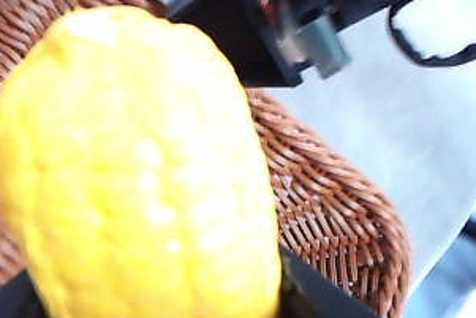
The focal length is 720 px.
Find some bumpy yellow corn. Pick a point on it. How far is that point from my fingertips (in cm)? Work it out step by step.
Where the fingertips would meet: pixel (168, 271), depth: about 13.3 cm
Bumpy yellow corn: pixel (133, 220), depth: about 9.1 cm
Forward = object depth - fingertip depth = 9.1 - 13.3 = -4.2 cm
Right of the fingertips: about -0.4 cm
Down from the fingertips: about -1.5 cm
Distance = sqrt(forward^2 + right^2 + down^2) = sqrt((-4.2)^2 + (-0.4)^2 + (-1.5)^2) = 4.5 cm
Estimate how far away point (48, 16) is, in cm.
33.9
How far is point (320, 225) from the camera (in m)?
0.361
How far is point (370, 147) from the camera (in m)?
0.542
